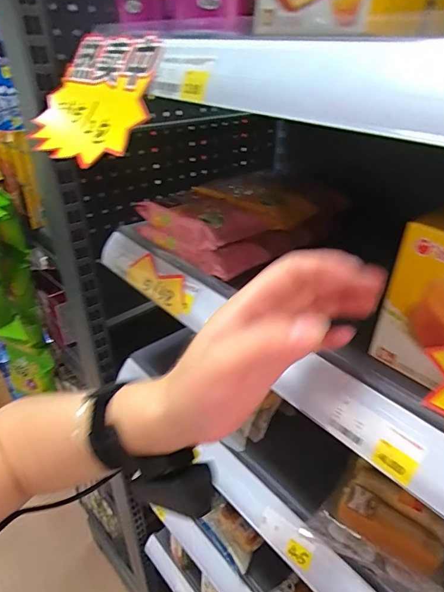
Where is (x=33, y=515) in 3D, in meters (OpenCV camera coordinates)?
(-0.609, 0.706, 1.259)

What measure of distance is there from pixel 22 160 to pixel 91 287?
0.724ft

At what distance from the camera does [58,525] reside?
126.9cm

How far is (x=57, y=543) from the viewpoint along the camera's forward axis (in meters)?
1.248

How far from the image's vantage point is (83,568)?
4.029ft

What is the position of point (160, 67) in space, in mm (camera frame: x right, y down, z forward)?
(-46, -170, 291)

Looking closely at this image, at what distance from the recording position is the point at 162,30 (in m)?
0.305

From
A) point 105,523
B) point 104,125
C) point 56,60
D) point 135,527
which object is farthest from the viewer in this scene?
point 105,523

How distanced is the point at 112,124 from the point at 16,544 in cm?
140.7

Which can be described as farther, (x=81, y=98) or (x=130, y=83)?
(x=81, y=98)

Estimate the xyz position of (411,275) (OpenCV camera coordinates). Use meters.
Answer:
(0.121, -0.013, 0.251)

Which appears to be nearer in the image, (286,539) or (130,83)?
(130,83)

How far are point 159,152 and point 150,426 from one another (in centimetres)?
49.5

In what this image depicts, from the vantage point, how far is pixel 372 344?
0.289 meters

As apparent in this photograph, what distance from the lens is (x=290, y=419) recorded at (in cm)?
48.8

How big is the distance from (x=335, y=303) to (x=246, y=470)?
10.90 inches

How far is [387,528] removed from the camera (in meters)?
0.344

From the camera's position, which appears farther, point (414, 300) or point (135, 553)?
point (135, 553)

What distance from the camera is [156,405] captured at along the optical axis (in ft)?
0.736

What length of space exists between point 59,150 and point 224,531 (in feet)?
1.823

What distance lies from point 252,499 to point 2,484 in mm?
248

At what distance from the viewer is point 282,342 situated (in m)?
0.189

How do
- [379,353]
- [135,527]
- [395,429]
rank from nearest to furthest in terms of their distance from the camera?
[395,429], [379,353], [135,527]
